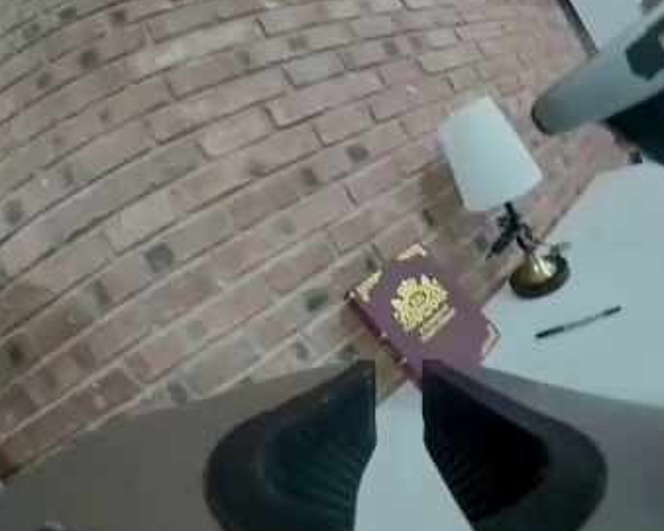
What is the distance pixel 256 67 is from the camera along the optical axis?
1.446 ft

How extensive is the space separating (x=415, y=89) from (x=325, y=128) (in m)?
0.235

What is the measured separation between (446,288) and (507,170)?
0.226 m

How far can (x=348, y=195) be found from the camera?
50.5 cm

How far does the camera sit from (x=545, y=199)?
2.194 ft

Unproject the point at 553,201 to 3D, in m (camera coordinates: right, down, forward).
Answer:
(0.627, -0.165, 0.682)

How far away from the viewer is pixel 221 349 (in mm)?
453

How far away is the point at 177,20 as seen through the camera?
39.2 cm

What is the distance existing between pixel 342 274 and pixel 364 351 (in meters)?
0.140

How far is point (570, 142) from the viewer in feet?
2.362

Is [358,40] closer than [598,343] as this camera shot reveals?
No

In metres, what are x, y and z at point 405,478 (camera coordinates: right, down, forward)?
(0.084, 0.286, 0.353)

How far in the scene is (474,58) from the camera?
1.914 ft

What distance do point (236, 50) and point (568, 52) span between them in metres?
1.239

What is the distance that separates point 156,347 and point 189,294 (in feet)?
0.309

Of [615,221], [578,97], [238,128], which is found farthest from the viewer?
[615,221]

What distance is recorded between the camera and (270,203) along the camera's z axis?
46.5 centimetres

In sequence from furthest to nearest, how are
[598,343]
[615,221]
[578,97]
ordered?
[615,221] > [598,343] > [578,97]

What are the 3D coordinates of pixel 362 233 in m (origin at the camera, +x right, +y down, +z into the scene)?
(0.052, -0.056, 0.513)

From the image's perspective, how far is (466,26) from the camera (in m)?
0.574

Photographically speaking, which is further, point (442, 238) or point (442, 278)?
point (442, 238)

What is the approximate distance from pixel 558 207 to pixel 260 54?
864mm
